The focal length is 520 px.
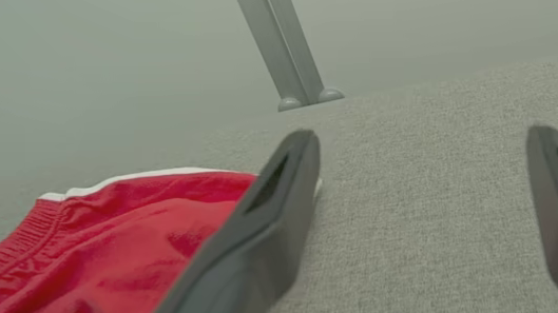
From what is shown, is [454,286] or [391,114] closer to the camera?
[454,286]

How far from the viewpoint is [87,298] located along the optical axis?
24.1 centimetres

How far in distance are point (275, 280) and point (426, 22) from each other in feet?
2.204

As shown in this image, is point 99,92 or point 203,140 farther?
point 99,92

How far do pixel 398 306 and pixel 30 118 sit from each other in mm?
878

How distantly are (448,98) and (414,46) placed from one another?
348mm

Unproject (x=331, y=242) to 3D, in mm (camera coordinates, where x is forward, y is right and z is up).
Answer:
(301, 30, -49)

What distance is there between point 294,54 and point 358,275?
555mm

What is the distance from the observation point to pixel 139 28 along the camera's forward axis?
0.825 metres

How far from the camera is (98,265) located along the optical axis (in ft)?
0.851

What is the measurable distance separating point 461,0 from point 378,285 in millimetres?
523

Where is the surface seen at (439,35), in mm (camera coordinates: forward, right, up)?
(700, 223, 171)

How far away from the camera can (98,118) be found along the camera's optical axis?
0.944 metres

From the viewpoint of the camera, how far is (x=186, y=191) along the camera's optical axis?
1.047ft

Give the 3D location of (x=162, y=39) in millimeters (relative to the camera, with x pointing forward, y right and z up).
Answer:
(826, -171, 177)

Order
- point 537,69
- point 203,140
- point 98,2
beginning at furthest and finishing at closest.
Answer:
point 98,2, point 203,140, point 537,69

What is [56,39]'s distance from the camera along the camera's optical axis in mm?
873

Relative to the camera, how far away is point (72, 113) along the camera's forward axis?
94.9 cm

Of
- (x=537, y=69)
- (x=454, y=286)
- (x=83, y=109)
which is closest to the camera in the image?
(x=454, y=286)

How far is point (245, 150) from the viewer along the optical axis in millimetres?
444

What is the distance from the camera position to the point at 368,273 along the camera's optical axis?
27.1 centimetres

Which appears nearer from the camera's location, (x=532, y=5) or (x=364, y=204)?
(x=364, y=204)

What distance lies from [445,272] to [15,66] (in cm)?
85.8
